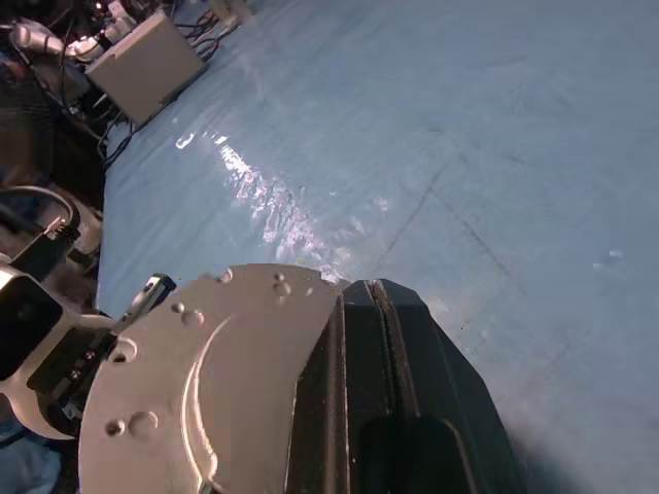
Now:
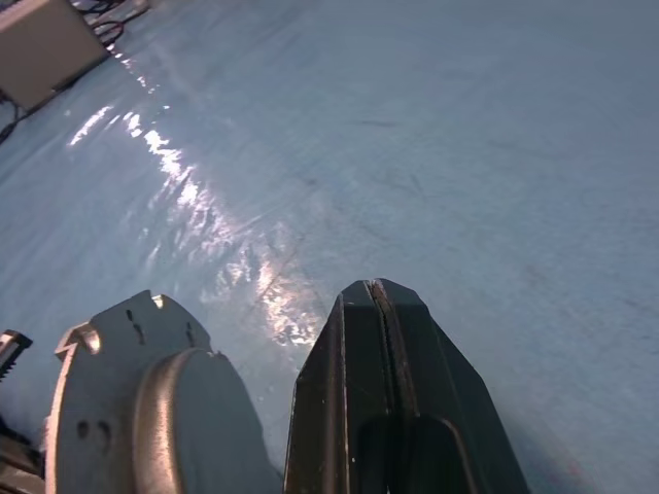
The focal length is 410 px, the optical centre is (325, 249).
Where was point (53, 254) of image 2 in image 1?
[174, 235]
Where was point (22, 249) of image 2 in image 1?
[145, 234]
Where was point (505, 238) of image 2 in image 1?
out of view
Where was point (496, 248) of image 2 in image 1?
out of view
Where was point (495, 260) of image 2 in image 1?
out of view
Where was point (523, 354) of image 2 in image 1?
out of view
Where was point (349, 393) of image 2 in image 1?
on the gripper
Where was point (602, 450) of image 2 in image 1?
out of view
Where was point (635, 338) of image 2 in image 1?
out of view
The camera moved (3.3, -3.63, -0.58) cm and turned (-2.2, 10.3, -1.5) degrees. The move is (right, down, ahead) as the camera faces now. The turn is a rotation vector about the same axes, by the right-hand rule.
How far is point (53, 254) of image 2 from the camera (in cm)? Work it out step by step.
Same point in image 1: (174, 235)
Lens distortion: small
Corrected for the turn = (174, 235) rotated by (2.2, -10.3, 1.5) degrees = (84, 212)
Disparity in y = 212 - 254 = -42 px
Pixels from centre = 212 - 249 = -37 px
Depth = (focal length · move down - pixels from centre · move ahead) / disparity = (410 · (-3.63) - (-37) · (-0.58)) / (-42) = (-1488.3 - 21.46) / (-42) = -1509.76 / (-42) = 35.9 cm
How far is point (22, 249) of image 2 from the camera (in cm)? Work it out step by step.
Same point in image 1: (145, 234)
Lens distortion: small
Corrected for the turn = (145, 234) rotated by (2.2, -10.3, 1.5) degrees = (49, 210)
Disparity in y = 210 - 249 = -39 px
Pixels from centre = 210 - 249 = -39 px
Depth = (focal length · move down - pixels from centre · move ahead) / disparity = (410 · (-3.63) - (-39) · (-0.58)) / (-39) = (-1488.3 - 22.62) / (-39) = -1510.92 / (-39) = 38.7 cm
